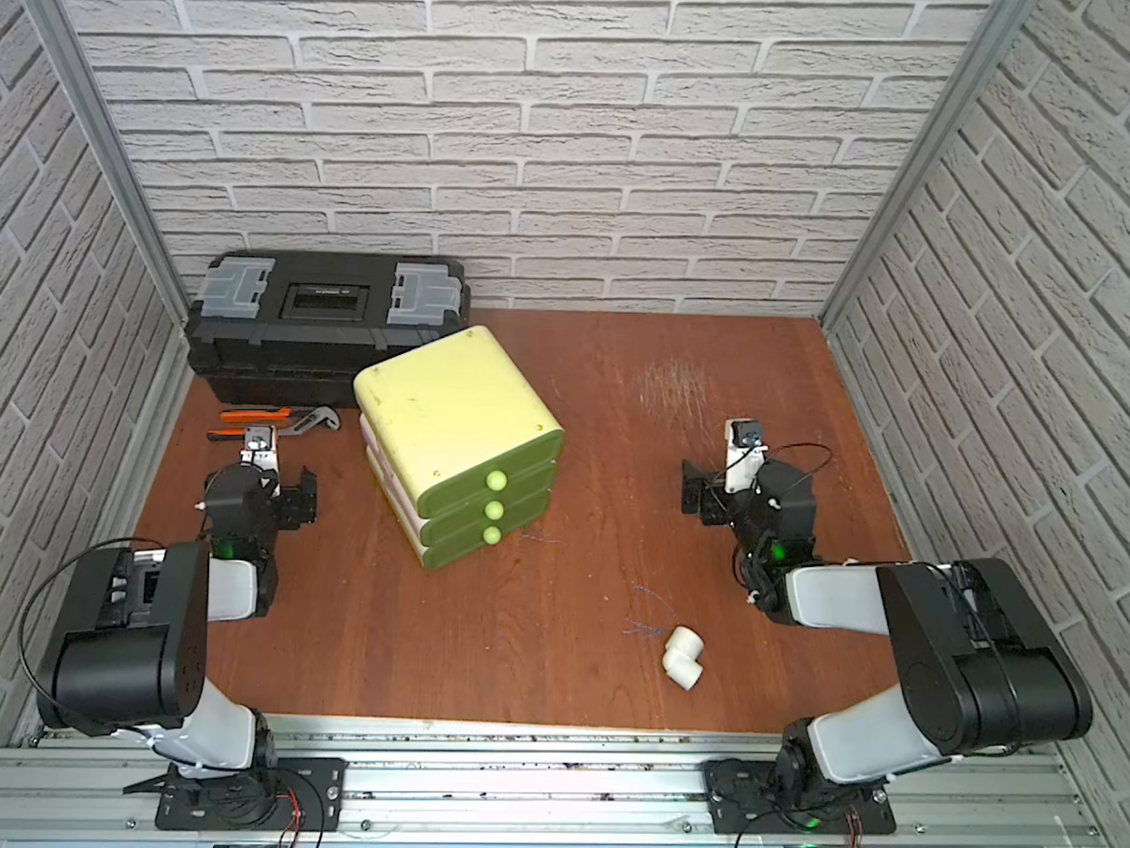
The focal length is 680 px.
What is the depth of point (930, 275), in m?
1.004
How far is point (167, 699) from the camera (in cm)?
45.3
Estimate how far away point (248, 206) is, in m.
1.092
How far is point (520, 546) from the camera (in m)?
0.955
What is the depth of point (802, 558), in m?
0.746
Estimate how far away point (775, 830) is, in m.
0.732
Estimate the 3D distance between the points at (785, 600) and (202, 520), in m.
0.624
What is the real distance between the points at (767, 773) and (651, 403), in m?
0.538
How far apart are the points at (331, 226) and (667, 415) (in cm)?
63.4
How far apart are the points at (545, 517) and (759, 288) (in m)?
0.609
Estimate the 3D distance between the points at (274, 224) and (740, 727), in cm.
98.9
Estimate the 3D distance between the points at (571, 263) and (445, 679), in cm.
69.8
